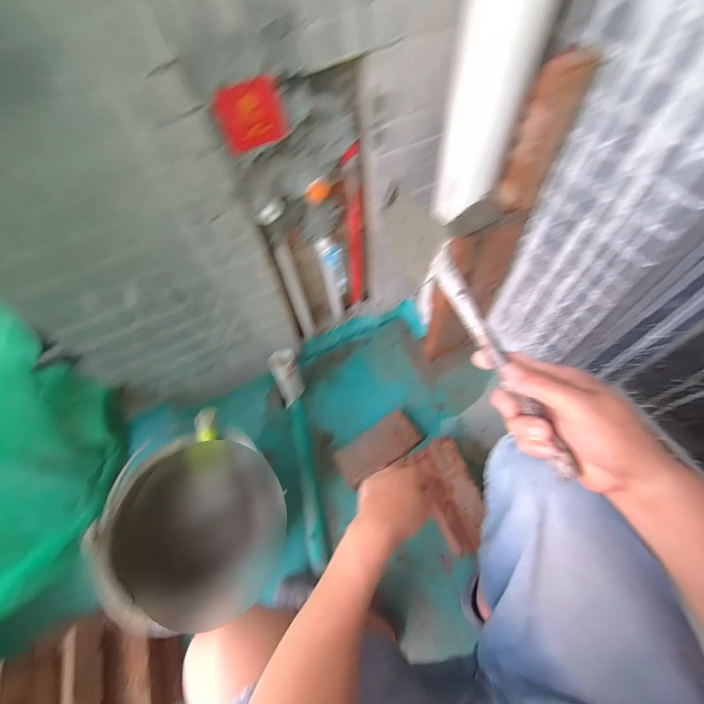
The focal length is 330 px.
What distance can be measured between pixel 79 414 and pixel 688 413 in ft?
3.960

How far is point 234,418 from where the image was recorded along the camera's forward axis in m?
1.122

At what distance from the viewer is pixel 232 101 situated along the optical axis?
1.453 ft

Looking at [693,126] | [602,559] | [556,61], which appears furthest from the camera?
[556,61]

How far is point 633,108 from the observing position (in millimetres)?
433

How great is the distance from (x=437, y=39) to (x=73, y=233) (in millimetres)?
590

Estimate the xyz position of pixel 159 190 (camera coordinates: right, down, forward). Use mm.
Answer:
(-279, -234, 484)

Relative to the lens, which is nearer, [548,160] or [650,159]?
[650,159]

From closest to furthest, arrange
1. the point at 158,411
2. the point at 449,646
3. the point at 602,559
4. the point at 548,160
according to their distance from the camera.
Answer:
the point at 602,559, the point at 548,160, the point at 449,646, the point at 158,411

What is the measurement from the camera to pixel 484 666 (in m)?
0.424

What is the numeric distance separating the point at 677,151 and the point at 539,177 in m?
0.178

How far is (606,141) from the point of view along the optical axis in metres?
0.478

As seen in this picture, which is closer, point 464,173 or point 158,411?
point 464,173

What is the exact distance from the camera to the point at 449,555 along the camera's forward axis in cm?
74.9

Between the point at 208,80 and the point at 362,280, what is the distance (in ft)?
1.854

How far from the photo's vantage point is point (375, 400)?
0.986 meters

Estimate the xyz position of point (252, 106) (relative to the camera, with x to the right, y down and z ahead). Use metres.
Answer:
(-0.137, -0.337, 0.457)

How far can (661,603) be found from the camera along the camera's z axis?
1.065ft

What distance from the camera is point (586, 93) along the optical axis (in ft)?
1.529

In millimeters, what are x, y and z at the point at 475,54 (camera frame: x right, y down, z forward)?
(167, -403, 453)

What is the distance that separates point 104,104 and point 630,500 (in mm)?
664

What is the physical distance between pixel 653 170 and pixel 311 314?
70.7 centimetres

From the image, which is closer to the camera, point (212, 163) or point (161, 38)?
point (161, 38)
